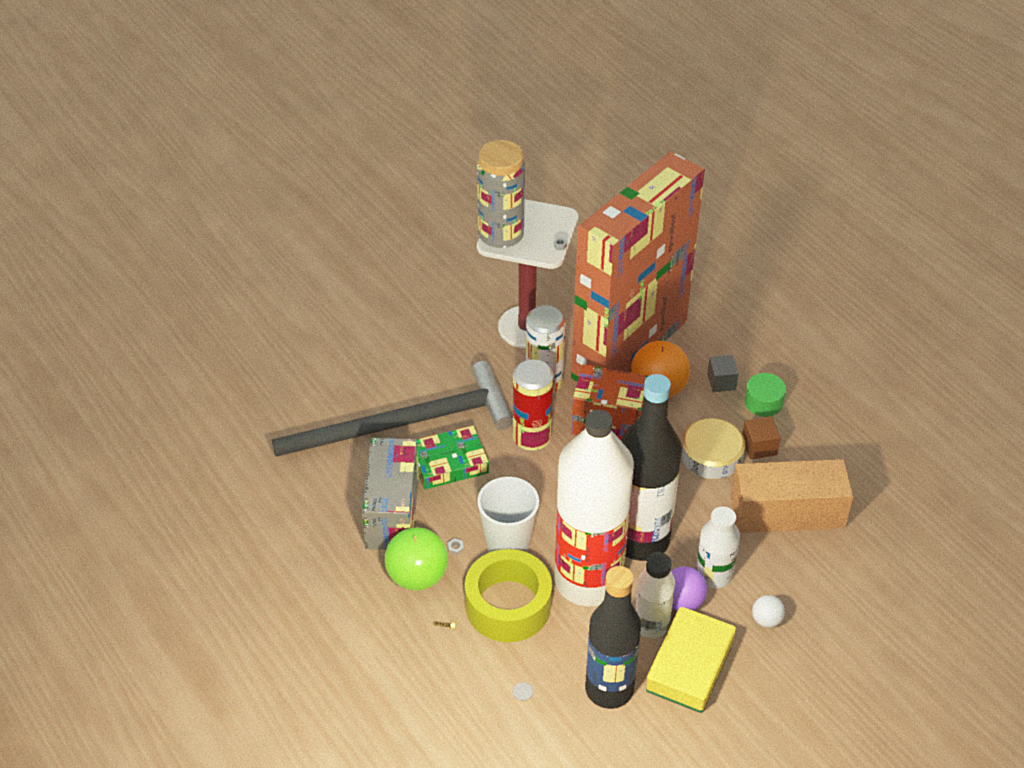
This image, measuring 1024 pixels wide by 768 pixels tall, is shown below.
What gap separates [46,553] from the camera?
2104mm

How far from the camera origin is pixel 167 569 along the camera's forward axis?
208.8 cm

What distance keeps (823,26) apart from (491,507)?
4.138 feet

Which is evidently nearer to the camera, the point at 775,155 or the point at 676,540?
the point at 676,540

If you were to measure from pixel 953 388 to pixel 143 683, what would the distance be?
1180 mm

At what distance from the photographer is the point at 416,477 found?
214.9 cm

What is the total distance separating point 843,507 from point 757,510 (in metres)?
0.11

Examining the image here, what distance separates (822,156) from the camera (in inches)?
103.94

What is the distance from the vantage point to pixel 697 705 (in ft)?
6.36

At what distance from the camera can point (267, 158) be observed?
2.63 m

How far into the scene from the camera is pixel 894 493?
7.136ft

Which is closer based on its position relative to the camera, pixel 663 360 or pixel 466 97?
pixel 663 360

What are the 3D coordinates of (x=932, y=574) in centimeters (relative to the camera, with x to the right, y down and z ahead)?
(54.1, 24.5, 208.7)

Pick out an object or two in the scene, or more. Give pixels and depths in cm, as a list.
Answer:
- hammer (407, 415): 223.4 cm
- box (791, 496): 208.3 cm

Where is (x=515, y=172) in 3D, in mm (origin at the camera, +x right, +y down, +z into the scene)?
(5, -276, 2115)

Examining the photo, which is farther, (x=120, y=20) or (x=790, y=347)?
(x=120, y=20)

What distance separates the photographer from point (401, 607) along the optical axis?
2.05 meters

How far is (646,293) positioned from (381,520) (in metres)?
0.49
